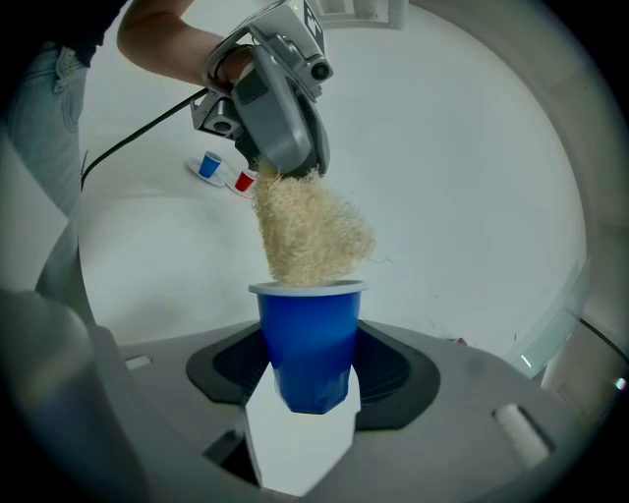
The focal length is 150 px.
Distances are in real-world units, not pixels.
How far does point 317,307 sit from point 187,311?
0.278m

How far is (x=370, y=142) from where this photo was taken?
18.41 inches

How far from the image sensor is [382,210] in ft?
1.676

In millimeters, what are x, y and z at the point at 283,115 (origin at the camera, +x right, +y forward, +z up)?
(-16, 63, 71)

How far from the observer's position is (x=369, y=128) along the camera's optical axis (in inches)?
17.87

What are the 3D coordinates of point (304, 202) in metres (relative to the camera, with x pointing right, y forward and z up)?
(-0.005, 0.078, 0.025)

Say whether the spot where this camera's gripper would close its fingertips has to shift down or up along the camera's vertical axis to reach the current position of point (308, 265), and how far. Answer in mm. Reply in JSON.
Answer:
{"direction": "up", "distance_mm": 44}

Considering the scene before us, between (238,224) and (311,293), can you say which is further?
(238,224)

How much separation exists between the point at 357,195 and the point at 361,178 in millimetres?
69

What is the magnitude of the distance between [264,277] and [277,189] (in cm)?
34.9

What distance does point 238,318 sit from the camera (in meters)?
0.267

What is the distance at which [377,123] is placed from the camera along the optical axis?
1.440ft

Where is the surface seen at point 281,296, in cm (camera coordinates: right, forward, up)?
(-1.5, 6.6, -2.2)

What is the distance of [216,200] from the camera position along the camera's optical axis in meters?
0.419

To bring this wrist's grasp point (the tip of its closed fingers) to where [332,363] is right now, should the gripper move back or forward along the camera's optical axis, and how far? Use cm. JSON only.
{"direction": "back", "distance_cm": 4.0}

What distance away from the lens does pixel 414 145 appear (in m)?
0.422

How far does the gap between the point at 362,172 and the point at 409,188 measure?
0.184 m

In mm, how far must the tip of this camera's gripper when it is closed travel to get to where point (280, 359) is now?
40

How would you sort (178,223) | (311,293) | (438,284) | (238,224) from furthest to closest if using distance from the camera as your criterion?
(438,284), (238,224), (178,223), (311,293)

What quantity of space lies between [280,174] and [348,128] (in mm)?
603

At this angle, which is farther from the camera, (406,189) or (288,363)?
(406,189)

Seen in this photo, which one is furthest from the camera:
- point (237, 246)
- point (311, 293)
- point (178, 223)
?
point (237, 246)

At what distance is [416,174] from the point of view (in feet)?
1.460

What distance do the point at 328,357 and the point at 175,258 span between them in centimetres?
33.7

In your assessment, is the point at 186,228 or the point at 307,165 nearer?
the point at 307,165

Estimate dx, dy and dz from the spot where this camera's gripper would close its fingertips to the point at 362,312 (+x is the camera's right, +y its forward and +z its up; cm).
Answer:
(22.6, 50.8, -23.4)

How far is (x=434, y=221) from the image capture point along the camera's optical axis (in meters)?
0.459
